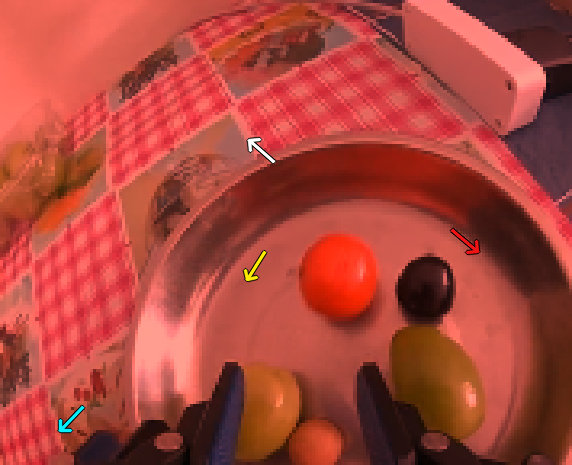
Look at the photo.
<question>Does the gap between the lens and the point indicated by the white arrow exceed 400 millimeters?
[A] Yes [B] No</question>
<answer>[B] No</answer>
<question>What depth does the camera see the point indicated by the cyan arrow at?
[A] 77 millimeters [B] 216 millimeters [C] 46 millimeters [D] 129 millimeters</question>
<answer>[B] 216 millimeters</answer>
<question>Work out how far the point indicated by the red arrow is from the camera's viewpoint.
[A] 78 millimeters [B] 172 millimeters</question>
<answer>[B] 172 millimeters</answer>
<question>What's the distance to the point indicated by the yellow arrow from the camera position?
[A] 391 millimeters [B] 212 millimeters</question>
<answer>[B] 212 millimeters</answer>
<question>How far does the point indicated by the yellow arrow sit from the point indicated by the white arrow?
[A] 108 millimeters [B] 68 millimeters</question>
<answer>[A] 108 millimeters</answer>
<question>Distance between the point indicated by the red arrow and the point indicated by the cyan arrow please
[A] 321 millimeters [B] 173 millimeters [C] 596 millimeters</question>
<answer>[A] 321 millimeters</answer>
